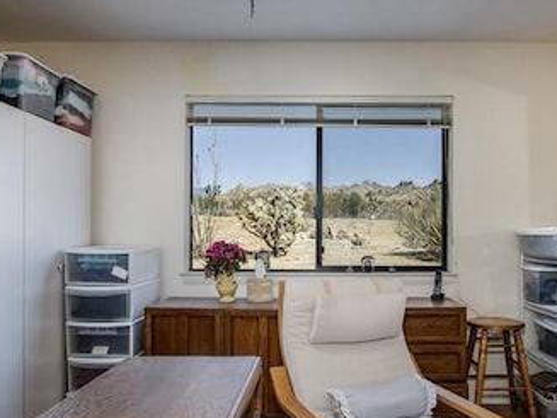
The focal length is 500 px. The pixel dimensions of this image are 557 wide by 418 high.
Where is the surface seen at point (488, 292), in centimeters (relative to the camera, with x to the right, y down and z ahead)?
(156, 62, 362)

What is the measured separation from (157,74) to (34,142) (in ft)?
3.66

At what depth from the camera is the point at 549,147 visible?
11.9 feet

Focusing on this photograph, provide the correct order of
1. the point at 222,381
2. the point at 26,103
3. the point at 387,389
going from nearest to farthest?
the point at 222,381
the point at 387,389
the point at 26,103

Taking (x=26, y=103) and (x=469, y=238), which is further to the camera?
(x=469, y=238)

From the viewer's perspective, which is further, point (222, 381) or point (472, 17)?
point (472, 17)

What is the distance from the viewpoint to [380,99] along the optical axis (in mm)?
3723

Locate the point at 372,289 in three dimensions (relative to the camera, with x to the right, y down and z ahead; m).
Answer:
(0.49, 0.42, 2.59)

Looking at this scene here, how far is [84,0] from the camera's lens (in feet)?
10.3

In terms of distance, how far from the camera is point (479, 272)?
11.9ft

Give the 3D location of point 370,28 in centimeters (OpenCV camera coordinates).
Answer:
(64, -123, 344)

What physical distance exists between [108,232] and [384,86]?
2314 millimetres

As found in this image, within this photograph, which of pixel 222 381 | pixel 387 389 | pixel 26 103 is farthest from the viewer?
pixel 26 103

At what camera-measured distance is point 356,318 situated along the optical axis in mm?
2420

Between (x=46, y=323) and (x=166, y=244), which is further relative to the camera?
(x=166, y=244)

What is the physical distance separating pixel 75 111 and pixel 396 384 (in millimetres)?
2743

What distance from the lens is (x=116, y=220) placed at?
150 inches

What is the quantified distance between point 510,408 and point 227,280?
2.19 meters

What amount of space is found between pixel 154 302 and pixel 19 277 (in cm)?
92

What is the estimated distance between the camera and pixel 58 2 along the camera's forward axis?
3.19 m

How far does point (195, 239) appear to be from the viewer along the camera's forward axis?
12.6ft

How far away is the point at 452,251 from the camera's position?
3662 millimetres

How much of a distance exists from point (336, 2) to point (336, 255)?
5.76 feet
